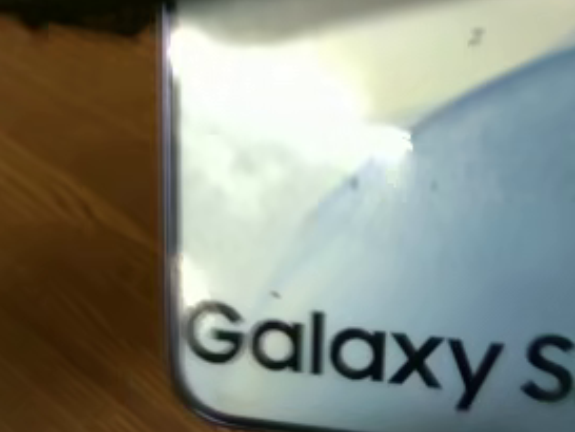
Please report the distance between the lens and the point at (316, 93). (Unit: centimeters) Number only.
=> 7.3
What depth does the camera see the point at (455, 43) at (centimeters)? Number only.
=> 6.9
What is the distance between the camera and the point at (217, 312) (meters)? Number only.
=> 0.078
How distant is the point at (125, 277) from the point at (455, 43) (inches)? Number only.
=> 12.2
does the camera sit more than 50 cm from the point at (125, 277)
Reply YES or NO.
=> NO.
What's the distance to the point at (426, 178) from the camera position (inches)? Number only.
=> 2.8
